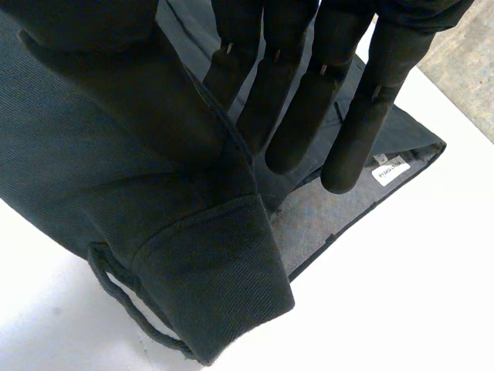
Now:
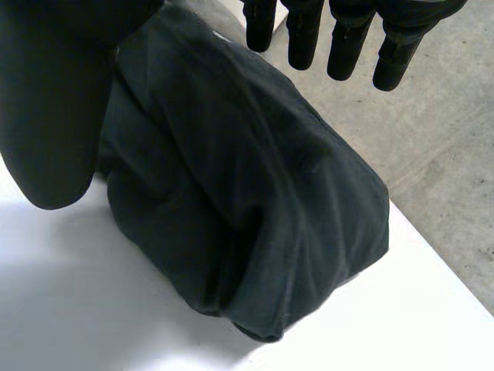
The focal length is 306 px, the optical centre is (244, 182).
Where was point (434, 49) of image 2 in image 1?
out of view
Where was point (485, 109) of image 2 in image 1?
out of view
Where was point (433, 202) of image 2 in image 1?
[472, 69]
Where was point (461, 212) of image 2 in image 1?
out of view
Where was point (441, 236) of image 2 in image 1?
[478, 106]
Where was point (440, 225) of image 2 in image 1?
[478, 92]
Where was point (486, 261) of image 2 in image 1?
out of view
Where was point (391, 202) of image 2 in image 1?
[424, 76]
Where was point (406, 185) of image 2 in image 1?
[442, 55]
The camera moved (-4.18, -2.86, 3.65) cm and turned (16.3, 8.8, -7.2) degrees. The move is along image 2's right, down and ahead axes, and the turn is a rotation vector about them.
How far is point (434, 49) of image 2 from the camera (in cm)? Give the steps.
In image 1: out of view, so can't triangulate
Depth by eye ≈ 64.8 cm
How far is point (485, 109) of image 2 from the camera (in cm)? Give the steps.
In image 1: out of view, so can't triangulate
Depth by eye ≈ 58.6 cm
